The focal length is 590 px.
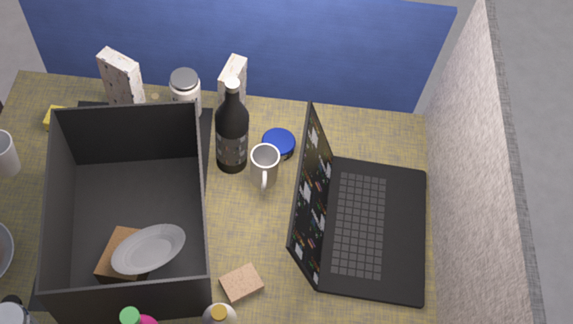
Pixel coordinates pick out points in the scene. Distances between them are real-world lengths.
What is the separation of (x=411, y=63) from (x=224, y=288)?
79.7 centimetres

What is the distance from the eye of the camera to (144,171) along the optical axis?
1398mm

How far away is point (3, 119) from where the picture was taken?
4.750 feet

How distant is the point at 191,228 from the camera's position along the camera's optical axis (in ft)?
4.362

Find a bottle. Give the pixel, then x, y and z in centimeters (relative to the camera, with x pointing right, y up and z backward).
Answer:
(232, 130), at (-11.7, 6.8, -126.2)

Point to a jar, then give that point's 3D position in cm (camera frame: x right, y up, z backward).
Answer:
(185,86), at (-23.7, 17.7, -137.4)

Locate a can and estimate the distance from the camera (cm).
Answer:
[280, 142], 143.8 cm

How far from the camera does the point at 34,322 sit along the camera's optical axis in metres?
1.116

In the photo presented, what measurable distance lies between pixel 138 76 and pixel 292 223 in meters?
0.533

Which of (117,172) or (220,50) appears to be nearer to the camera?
(117,172)

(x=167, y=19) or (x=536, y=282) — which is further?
(x=167, y=19)

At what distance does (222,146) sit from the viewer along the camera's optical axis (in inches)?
52.17

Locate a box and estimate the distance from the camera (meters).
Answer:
[240,283], 1.254 meters

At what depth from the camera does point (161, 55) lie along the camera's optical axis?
1645 mm

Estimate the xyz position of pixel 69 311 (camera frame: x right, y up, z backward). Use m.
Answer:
(-0.405, -0.280, -1.095)

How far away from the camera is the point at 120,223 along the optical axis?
1.322 metres

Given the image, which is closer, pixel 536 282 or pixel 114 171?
pixel 536 282

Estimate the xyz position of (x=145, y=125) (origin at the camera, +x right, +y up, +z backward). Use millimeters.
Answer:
(-311, 81, -1293)

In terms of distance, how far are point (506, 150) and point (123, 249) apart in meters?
0.769

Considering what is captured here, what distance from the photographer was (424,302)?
50.19 inches

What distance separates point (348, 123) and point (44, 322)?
851 millimetres
